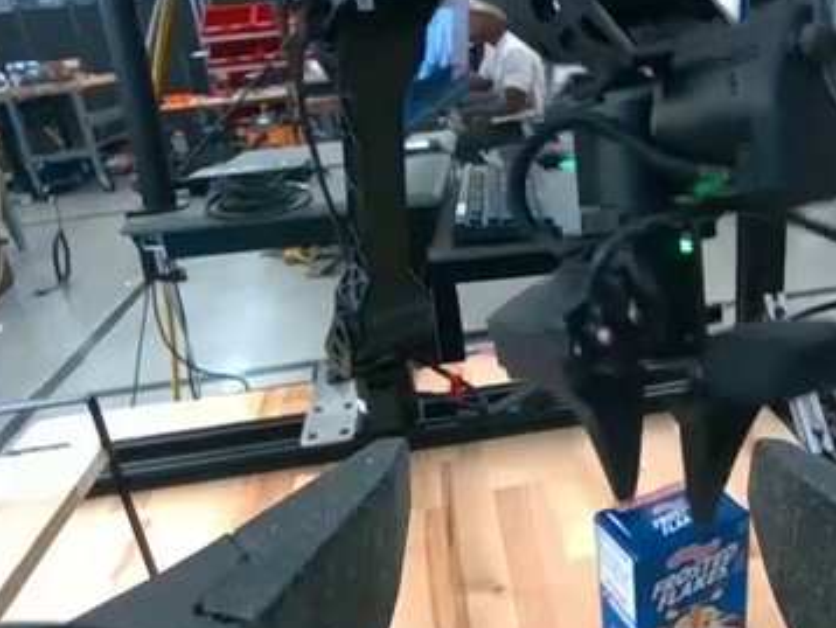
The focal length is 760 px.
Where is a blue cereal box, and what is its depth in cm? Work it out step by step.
Pixel: (676, 561)
Edges: (601, 603), (746, 603)
Apparent span = 746 − 601 = 145 px
Real span ≈ 7.9 cm
Depth = focal length × real span ÷ apparent span = 760 × 7.9 ÷ 145 = 41.4 cm
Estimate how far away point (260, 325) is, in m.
3.409
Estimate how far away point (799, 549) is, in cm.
9.1
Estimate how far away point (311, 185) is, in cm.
114.4
